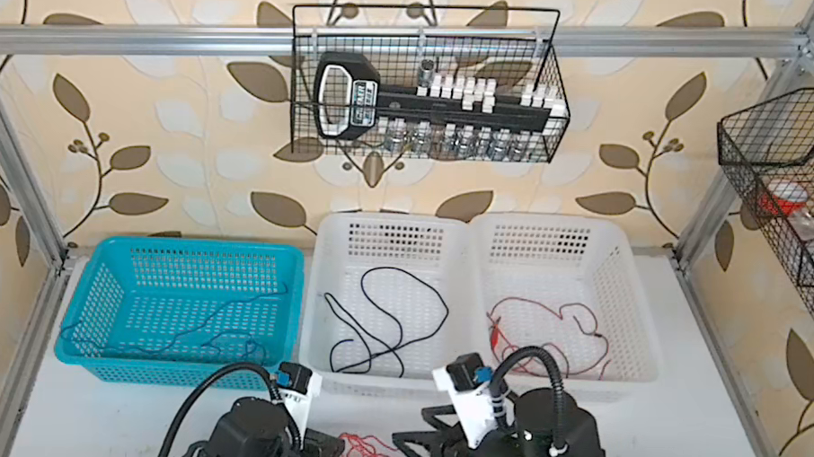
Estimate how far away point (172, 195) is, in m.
1.167
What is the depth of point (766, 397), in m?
1.056
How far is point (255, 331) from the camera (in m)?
1.112
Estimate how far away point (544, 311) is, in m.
1.118
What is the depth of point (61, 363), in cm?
96.1
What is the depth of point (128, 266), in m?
1.129
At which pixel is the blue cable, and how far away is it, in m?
(216, 334), 1.098 m
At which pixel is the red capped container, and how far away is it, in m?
(785, 197), 0.818 m
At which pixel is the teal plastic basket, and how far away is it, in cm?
(180, 312), 113.7 cm
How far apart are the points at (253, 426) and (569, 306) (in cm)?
65.2
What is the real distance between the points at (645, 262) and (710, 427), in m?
0.348
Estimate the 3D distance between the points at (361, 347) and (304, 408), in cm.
36.9
